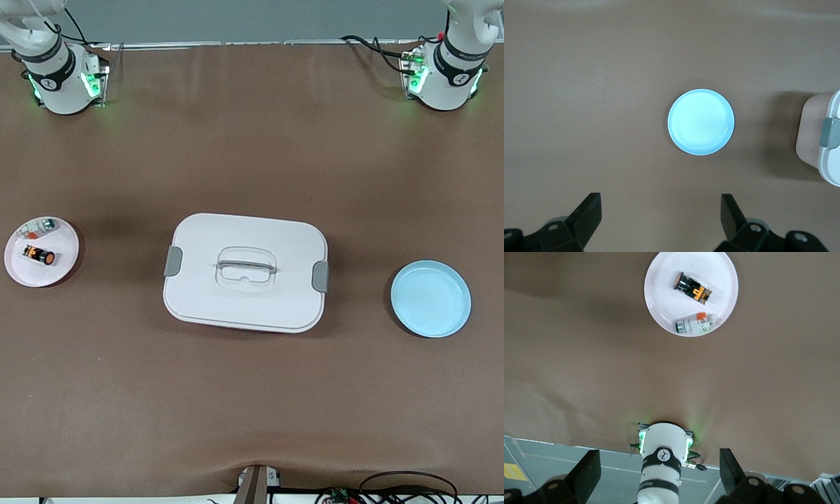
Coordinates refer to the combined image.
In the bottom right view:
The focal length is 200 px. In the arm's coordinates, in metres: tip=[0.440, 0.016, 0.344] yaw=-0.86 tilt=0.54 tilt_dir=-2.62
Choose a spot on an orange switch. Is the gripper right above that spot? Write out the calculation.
Orange switch: at (693, 287)
Where the gripper would land: (684, 311)
Gap right in the picture ≈ 0.016 m
Gap up in the picture ≈ 0.056 m
Picture right, in the arm's axes = (cos(yaw), sin(yaw)) = (cos(-0.86), sin(-0.86)) = (0.652, -0.758)
Picture up, in the arm's axes = (-sin(yaw), cos(yaw)) = (0.758, 0.652)
Move = gap right * picture right + gap up * picture up = 0.016 * (0.652, -0.758) + 0.056 * (0.758, 0.652) = (0.053, 0.024) m
New position = tip + move = (0.440, 0.016) + (0.053, 0.024) = (0.493, 0.040) m
Length of the move = sqrt(0.053^2 + 0.024^2) = 0.058 m
Lined up (within 0.02 m)? 0.058 >= 0.02, so no
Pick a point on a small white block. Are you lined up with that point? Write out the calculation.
Small white block: at (695, 324)
Where the gripper would land: (684, 311)
Gap right in the picture ≈ 0.025 m
Gap up in the picture ≈ -0.019 m
Picture right, in the arm's axes = (cos(yaw), sin(yaw)) = (cos(-0.86), sin(-0.86)) = (0.652, -0.758)
Picture up, in the arm's axes = (-sin(yaw), cos(yaw)) = (0.758, 0.652)
Move = gap right * picture right + gap up * picture up = 0.025 * (0.652, -0.758) + (-0.019) * (0.758, 0.652) = (0.002, -0.031) m
New position = tip + move = (0.440, 0.016) + (0.002, -0.031) = (0.442, -0.015) m
Length of the move = sqrt(0.002^2 + (-0.031)^2) = 0.031 m
Lined up (within 0.02 m)? 0.031 >= 0.02, so no
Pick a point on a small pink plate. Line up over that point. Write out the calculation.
Small pink plate: at (664, 302)
Where the gripper would land: (684, 311)
Gap right in the picture ≈ -0.042 m
Gap up in the picture ≈ 0.019 m
Picture right, in the arm's axes = (cos(yaw), sin(yaw)) = (cos(-0.86), sin(-0.86)) = (0.652, -0.758)
Picture up, in the arm's axes = (-sin(yaw), cos(yaw)) = (0.758, 0.652)
Move = gap right * picture right + gap up * picture up = -0.042 * (0.652, -0.758) + 0.019 * (0.758, 0.652) = (-0.013, 0.044) m
New position = tip + move = (0.440, 0.016) + (-0.013, 0.044) = (0.427, 0.060) m
Length of the move = sqrt((-0.013)^2 + 0.044^2) = 0.046 m
Already lined up (within 0.02 m)? 0.046 >= 0.02, so no
